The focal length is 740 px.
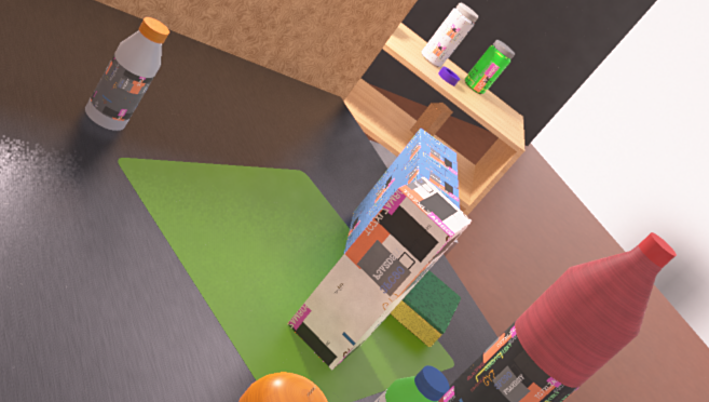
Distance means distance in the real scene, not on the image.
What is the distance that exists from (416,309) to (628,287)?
30.0cm

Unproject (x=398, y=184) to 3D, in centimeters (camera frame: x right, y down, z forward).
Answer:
(5.6, -2.1, 92.8)

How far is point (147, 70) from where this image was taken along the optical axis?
0.829m

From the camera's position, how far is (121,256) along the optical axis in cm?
70.9

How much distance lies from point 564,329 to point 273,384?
0.277m

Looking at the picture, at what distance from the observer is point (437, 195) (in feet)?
2.455

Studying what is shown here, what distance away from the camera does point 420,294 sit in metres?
0.941

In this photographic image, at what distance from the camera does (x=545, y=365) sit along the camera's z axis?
0.698 m

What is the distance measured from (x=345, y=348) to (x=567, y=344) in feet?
0.721

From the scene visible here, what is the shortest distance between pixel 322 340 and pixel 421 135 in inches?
13.53

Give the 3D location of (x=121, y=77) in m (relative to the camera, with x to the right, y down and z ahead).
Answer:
(-0.260, -0.138, 0.827)

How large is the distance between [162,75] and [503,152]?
0.997 meters

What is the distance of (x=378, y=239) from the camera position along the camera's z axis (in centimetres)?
71.9

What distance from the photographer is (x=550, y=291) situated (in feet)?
2.341

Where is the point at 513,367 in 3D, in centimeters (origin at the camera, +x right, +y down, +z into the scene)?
(15.4, 16.2, 71.6)

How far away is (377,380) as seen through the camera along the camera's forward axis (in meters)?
0.803

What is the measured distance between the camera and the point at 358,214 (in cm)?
103.5
